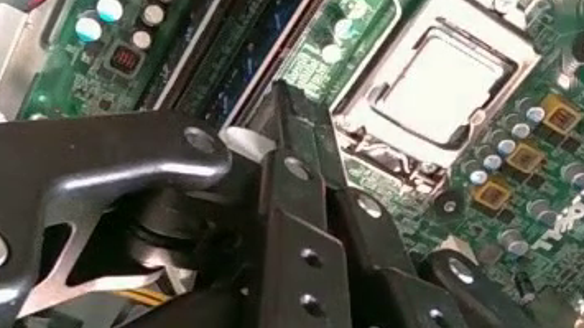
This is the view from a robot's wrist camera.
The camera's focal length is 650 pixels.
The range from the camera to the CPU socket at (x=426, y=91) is 21.9 cm.
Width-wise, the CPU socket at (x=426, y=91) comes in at 6.6 cm.
